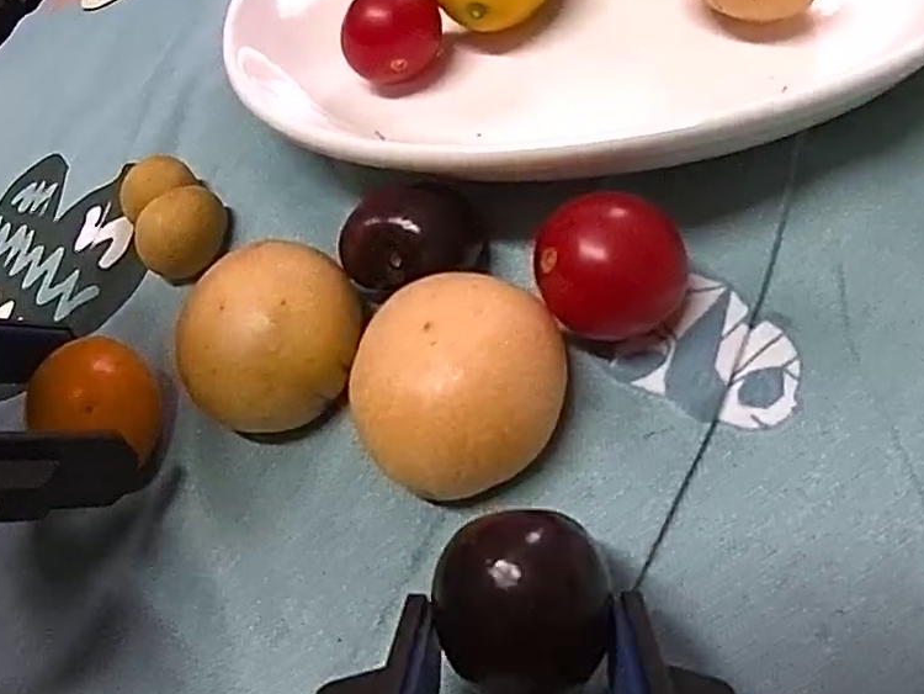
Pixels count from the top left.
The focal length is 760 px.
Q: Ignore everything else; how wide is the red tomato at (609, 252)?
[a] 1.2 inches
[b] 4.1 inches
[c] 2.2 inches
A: a
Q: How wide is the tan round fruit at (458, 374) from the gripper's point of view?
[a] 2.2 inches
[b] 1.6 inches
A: b
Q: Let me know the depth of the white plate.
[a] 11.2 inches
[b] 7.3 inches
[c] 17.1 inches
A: b
